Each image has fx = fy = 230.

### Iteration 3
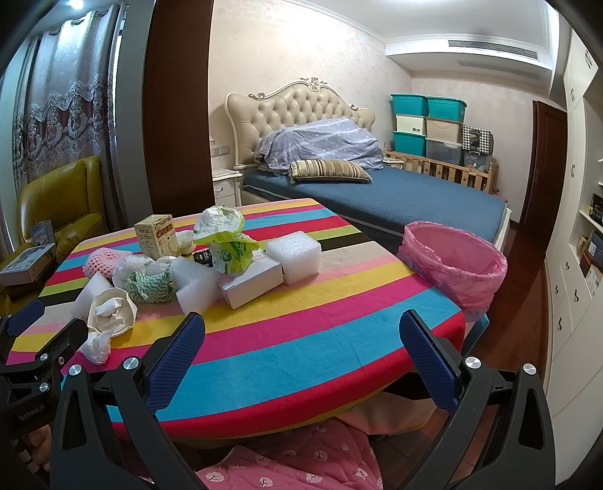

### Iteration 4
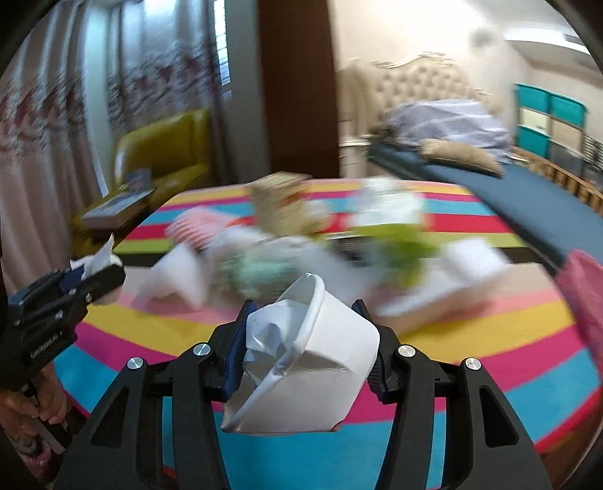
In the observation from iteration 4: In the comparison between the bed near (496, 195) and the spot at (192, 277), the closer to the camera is the spot at (192, 277).
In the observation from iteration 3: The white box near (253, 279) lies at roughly 12 in from the camera.

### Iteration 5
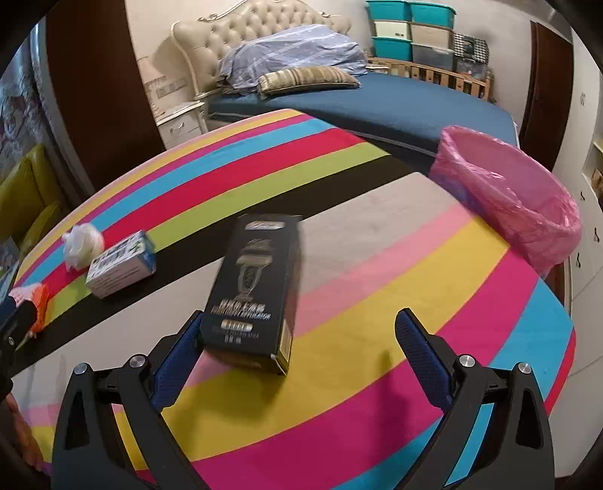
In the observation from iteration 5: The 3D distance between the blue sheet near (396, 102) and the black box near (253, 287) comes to 44 in.
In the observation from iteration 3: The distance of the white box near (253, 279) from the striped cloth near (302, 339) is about 4 in.
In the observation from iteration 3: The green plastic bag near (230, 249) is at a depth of 12 in.
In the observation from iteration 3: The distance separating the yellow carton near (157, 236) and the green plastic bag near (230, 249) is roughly 6 in.
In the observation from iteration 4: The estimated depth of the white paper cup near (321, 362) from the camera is 3 in.
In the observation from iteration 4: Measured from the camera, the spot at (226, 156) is 66 in away.
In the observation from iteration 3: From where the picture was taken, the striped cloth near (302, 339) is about 10 in away.
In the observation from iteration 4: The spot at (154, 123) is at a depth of 51 in.
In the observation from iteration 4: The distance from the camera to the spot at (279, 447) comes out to 5 in.
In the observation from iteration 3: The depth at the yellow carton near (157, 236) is 13 in.
